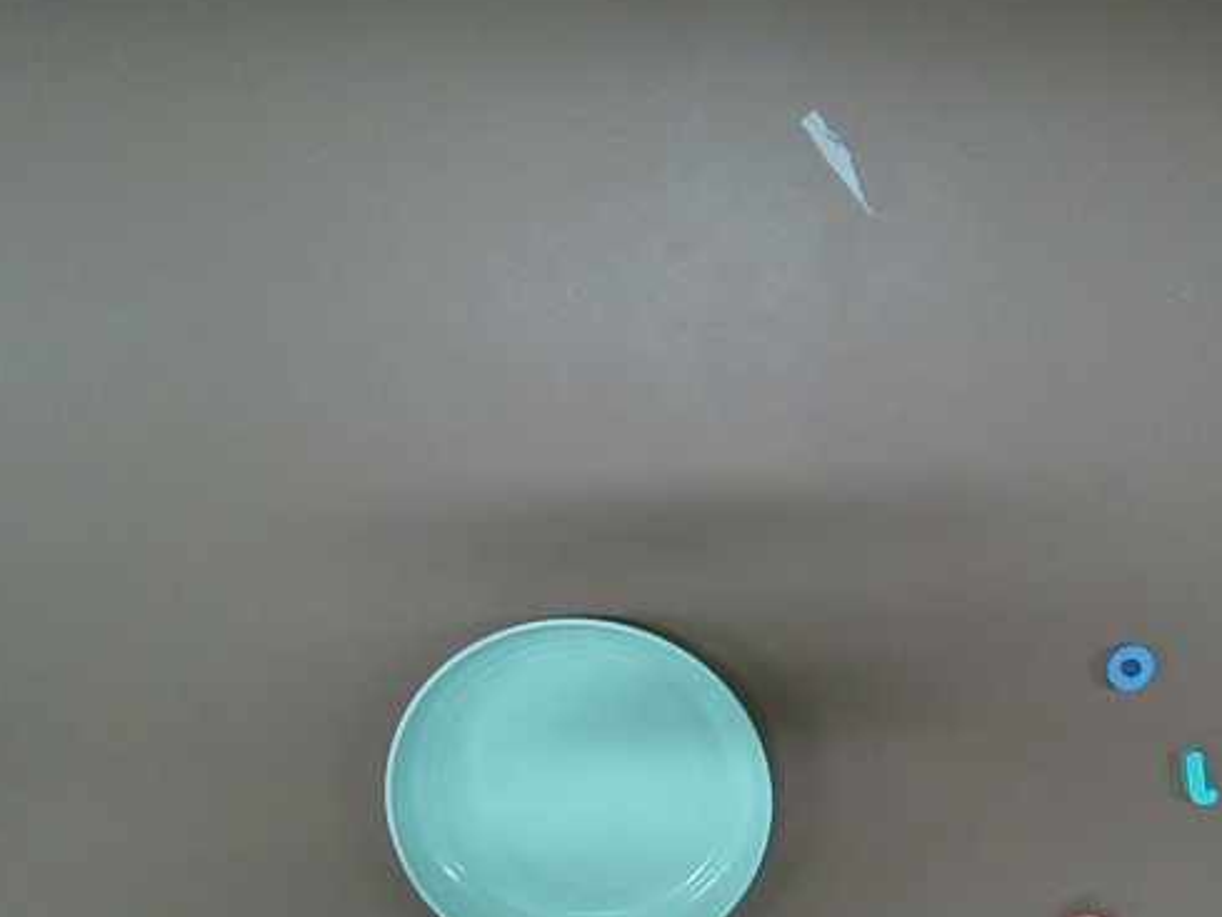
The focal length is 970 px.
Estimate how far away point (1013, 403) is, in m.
0.49
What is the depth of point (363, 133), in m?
0.45
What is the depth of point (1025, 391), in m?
0.49
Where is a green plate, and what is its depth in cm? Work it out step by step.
Pixel: (578, 770)
Endpoints: (386, 795), (770, 795)
Apparent size = 770 − 386 = 384 px
Real size ≈ 19.7 cm
Distance from the camera = focal length × real size / apparent size = 970 × 19.7 / 384 = 49.8 cm
